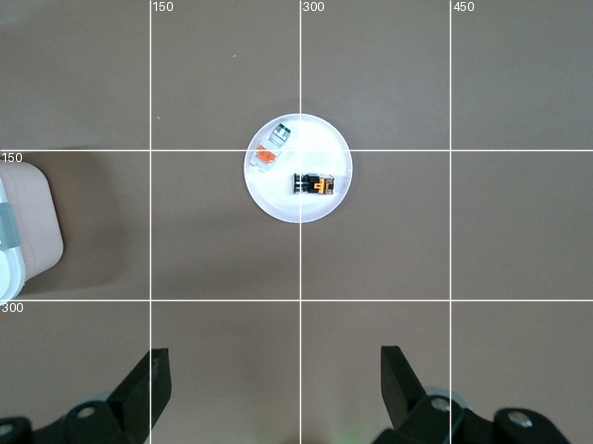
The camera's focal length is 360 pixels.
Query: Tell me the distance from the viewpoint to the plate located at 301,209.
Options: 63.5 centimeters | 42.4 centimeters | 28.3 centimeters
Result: 63.5 centimeters
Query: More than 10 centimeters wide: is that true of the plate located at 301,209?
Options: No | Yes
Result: Yes
